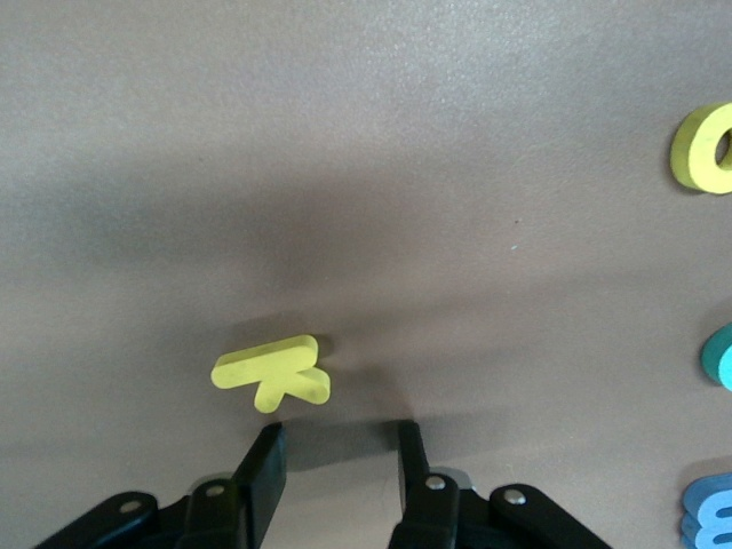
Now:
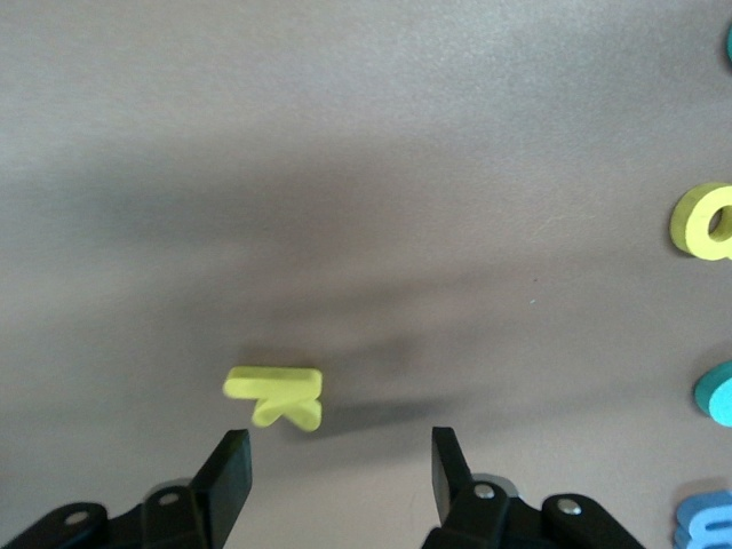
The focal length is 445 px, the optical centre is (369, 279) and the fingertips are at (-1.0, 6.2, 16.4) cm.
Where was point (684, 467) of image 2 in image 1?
[691, 445]
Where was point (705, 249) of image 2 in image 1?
[712, 181]
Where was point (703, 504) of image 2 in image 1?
[714, 488]
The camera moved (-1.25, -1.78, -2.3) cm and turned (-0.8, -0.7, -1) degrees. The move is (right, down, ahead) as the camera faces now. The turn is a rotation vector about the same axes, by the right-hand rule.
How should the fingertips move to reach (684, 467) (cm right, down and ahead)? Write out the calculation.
Match in image 1: (691, 445)
Lens distortion: small
Without the rotation = (691, 445) rotated by (0.8, 0.7, 1) degrees = (695, 445)
Disparity in y = 445 − 467 = -22 px
Pixels from centre = 445 − 279 = 166 px
Depth = (focal length × move down − pixels from centre × move ahead) / disparity = (445 × (-1.78) − 166 × (-2.3)) / (-22) = (-792.1 − (-381.8)) / (-22) = -410.3 / (-22) = 18.7 cm
Right of the camera = (x − centre x) × depth / focal length = (684 − 369) × 18.7 / 445 = 13.2 cm
Down from the camera = (y − centre y) × depth / focal length = (467 − 279) × 18.7 / 445 = 7.9 cm
Offset = (right, down, depth) − fingertips = (13.2, 7.9, 18.7) − (-1.0, 6.2, 16.4) = (14.2, 1.7, 2.3) cm
If I closed now, would that point be between the fingertips? no
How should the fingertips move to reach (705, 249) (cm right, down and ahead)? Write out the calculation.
Match in image 1: (712, 181)
Lens distortion: small
Without the rotation = (712, 181) rotated by (0.8, 0.7, 1) degrees = (724, 180)
Disparity in y = 180 − 249 = -69 px
Pixels from centre = 180 − 279 = -99 px
Depth = (focal length × move down − pixels from centre × move ahead) / disparity = (445 × (-1.78) − (-99) × (-2.3)) / (-69) = (-792.1 − 227.7) / (-69) = -1019.8 / (-69) = 14.8 cm
Right of the camera = (x − centre x) × depth / focal length = (705 − 369) × 14.8 / 445 = 11.2 cm
Down from the camera = (y − centre y) × depth / focal length = (249 − 279) × 14.8 / 445 = -1.0 cm
Offset = (right, down, depth) − fingertips = (11.2, -1.0, 14.8) − (-1.0, 6.2, 16.4) = (12.2, -7.2, -1.6) cm
If I closed now, would that point be between the fingertips? no
